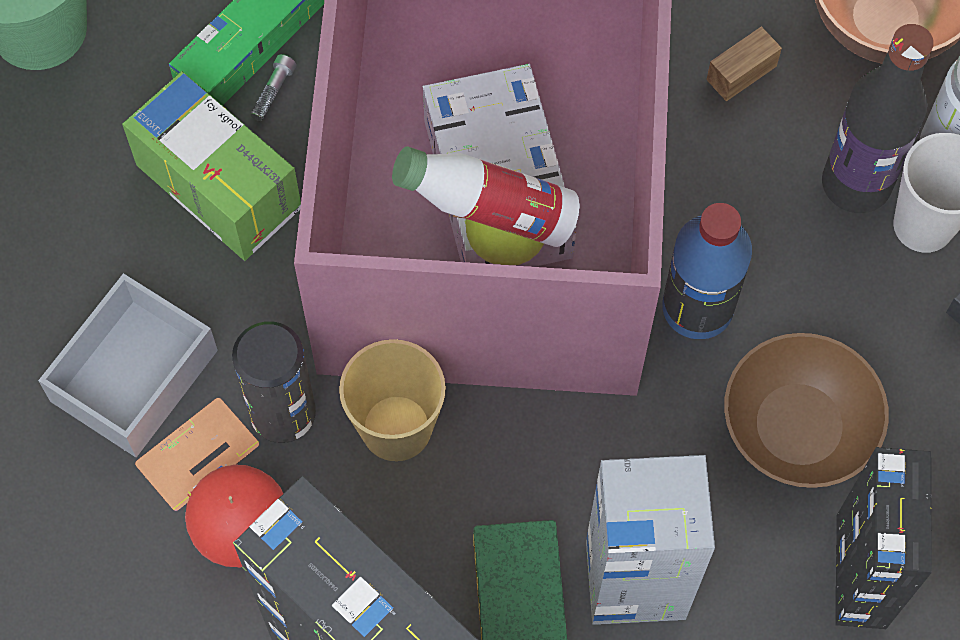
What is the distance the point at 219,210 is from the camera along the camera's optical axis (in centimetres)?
158.6

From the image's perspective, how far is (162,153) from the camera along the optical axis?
1.602 m

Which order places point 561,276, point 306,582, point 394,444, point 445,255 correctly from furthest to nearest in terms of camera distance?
point 445,255
point 394,444
point 561,276
point 306,582

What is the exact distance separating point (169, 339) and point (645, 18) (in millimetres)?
481

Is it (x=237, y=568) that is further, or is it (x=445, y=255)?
(x=445, y=255)

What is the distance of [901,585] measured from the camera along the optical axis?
4.639ft

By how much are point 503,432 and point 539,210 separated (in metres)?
0.210

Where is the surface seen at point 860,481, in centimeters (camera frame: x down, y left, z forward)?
(11.9, -28.1, 146.6)

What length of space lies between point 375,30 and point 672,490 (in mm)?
568

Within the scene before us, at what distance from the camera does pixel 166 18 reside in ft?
5.701

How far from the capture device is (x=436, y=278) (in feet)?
4.640

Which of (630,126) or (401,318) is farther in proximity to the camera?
(630,126)

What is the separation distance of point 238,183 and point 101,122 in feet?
0.586

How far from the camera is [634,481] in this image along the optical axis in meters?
1.364

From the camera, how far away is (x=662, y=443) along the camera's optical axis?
158.9 cm

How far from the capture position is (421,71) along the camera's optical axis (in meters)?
1.715

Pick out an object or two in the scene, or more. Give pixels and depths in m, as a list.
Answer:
- bottle [707,273]: 1.513 m
- box [884,538]: 1.386 m

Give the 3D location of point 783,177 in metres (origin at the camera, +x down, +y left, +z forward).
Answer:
(-0.121, -0.257, 1.680)
